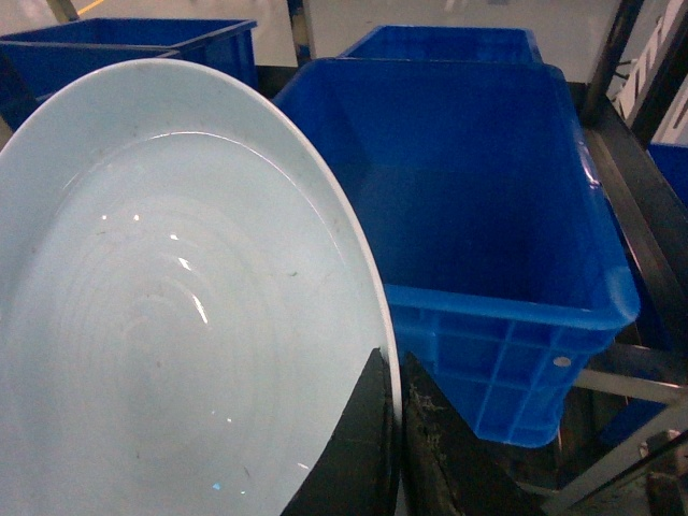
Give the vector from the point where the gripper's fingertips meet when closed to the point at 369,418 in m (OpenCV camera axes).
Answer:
(-0.006, 0.003, -0.027)

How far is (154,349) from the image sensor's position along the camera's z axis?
0.439ft

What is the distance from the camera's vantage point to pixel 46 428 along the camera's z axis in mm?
144

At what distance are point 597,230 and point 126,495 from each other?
0.30m

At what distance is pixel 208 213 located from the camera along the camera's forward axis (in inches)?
5.06

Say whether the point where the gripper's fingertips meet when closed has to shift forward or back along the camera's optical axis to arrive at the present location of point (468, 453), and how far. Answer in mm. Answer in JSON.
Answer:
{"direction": "back", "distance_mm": 33}

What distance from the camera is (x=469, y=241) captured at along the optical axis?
21.62 inches

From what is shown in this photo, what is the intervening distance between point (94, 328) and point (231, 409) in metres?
0.06

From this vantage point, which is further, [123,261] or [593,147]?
[593,147]

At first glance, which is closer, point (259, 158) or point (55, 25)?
point (259, 158)

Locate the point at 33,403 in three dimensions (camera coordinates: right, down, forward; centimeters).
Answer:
(-10.9, 4.6, 14.6)

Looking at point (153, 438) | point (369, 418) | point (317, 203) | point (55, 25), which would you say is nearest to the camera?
point (369, 418)

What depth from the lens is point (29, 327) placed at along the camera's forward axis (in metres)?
0.15

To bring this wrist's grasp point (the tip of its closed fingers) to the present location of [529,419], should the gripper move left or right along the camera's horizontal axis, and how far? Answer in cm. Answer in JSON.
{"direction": "right", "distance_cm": 12.0}

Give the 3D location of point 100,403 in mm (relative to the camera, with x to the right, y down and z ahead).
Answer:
(-83, 45, 142)

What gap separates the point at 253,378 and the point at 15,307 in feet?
0.32

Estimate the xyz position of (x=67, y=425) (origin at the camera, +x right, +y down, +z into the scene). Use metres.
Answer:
(-0.096, 0.053, 0.143)

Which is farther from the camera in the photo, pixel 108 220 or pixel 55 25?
pixel 55 25

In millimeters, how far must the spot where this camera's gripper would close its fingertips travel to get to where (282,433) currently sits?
38

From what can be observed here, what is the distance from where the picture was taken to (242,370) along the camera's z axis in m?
0.12

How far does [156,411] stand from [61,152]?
8.7cm

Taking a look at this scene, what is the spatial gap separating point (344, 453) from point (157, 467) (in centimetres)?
9.1

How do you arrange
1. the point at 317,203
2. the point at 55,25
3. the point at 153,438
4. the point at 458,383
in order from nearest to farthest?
1. the point at 317,203
2. the point at 153,438
3. the point at 458,383
4. the point at 55,25

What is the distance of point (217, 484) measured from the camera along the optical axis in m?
0.12

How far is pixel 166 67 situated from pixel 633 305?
0.25 metres

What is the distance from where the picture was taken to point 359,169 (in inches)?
27.21

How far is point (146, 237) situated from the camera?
13.7 cm
